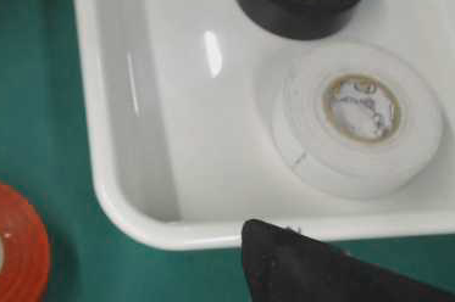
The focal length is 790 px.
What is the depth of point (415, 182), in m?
0.38
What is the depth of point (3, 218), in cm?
33.0
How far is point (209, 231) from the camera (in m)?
0.31
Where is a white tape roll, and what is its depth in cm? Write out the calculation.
Position in the image: (358, 124)
Edge pixels: (285, 86), (430, 159)
Apparent size = sqrt((430 - 285)^2 + (159 - 86)^2) = 162 px
Real size: about 7.3 cm
Depth = focal length * real size / apparent size = 790 * 7.3 / 162 = 35.6 cm
